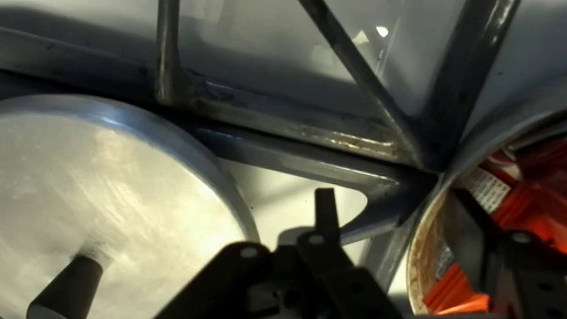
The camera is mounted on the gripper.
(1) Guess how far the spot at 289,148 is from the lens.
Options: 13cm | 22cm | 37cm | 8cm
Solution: 22cm
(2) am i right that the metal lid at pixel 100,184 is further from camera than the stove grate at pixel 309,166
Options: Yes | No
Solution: No
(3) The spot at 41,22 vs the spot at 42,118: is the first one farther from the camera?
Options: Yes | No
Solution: Yes
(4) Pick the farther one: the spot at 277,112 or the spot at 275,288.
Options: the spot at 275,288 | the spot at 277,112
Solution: the spot at 277,112
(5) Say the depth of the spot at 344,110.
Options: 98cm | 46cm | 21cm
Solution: 21cm
